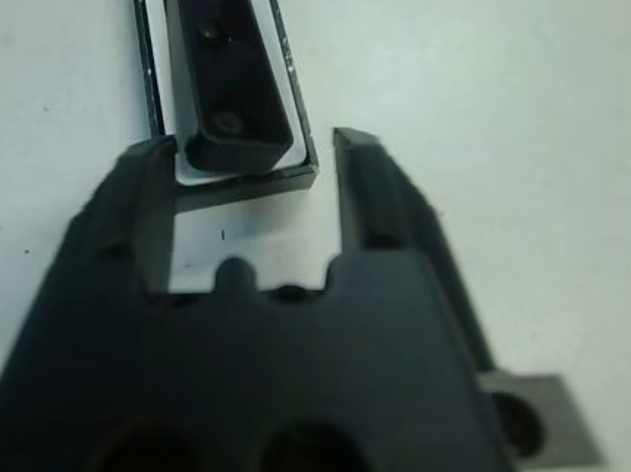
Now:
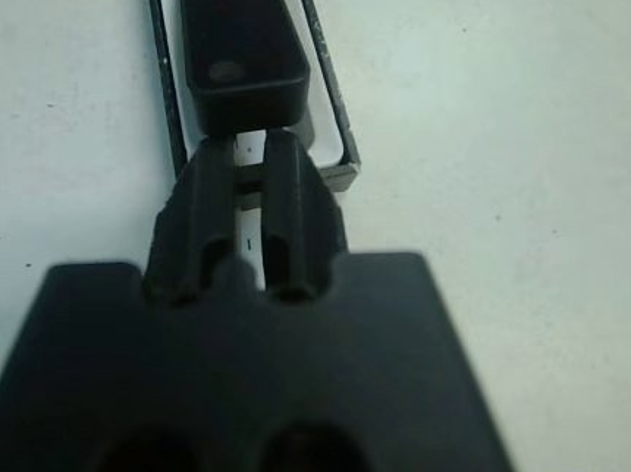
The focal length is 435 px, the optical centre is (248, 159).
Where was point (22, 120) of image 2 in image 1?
[20, 122]
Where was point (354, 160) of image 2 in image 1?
[313, 162]
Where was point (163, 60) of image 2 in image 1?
[147, 71]
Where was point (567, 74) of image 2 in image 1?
[510, 84]
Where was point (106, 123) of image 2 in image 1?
[96, 125]
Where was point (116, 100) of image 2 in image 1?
[105, 104]
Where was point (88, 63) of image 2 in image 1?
[80, 70]
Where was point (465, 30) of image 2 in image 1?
[421, 43]
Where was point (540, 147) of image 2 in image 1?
[483, 150]
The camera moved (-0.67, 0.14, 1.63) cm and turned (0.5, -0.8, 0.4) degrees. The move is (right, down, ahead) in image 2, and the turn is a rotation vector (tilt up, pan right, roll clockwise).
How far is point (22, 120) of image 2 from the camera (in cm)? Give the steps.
Same point in image 1: (20, 122)
Lens distortion: small
Corrected for the turn = (20, 122) rotated by (-0.5, 0.8, -0.4) degrees = (28, 128)
Shift in y = 128 - 120 = 8 px, too small to triangulate
Depth by eye ≈ 14.5 cm
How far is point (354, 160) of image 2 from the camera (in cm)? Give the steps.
Same point in image 1: (313, 162)
Lens distortion: small
Corrected for the turn = (313, 162) rotated by (-0.5, 0.8, -0.4) degrees = (319, 165)
Shift in x = 319 - 354 = -35 px
Pixels from centre = 319 - 248 = 71 px
Depth = (focal length × move right - pixels from centre × move ahead) / shift = (435 × (-0.67) - 71 × 1.63) / (-35) = (-291.45 - 115.73) / (-35) = -407.18 / (-35) = 11.6 cm
